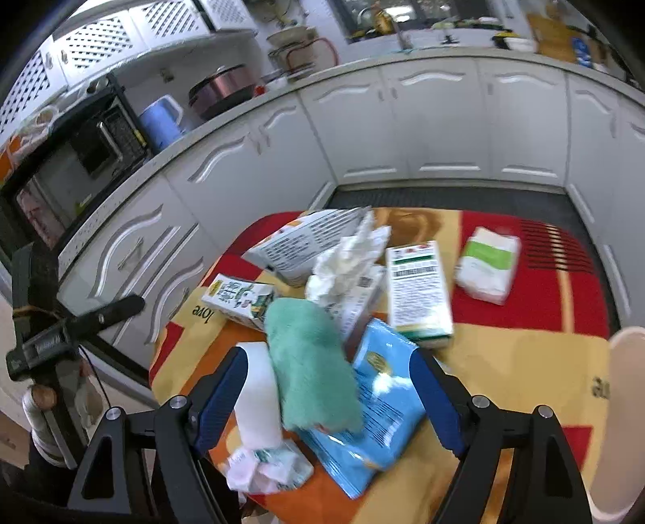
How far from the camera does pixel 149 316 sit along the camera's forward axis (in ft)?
1.898

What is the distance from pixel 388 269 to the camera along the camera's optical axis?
228 mm

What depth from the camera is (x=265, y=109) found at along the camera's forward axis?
2.829 feet

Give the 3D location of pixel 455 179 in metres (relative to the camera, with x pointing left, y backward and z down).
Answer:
(-0.701, -1.111, -0.568)

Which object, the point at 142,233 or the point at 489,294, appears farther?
the point at 142,233

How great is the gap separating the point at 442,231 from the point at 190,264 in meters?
0.697

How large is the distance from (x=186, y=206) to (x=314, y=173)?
30.91 inches

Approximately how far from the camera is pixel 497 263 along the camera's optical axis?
196 millimetres

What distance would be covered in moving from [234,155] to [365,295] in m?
0.820

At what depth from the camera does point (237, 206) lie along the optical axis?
831 mm

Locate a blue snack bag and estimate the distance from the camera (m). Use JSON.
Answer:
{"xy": [374, 407], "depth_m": 0.153}

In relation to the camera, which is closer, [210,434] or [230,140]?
[210,434]

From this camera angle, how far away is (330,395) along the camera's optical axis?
13.9 centimetres

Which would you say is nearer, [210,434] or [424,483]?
[210,434]

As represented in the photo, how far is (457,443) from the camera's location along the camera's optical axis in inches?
2.34

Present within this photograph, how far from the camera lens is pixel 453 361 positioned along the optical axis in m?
0.178

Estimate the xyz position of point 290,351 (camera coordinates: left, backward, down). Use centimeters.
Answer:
(2.3, -16.6, 4.5)

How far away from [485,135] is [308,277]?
3.905 feet
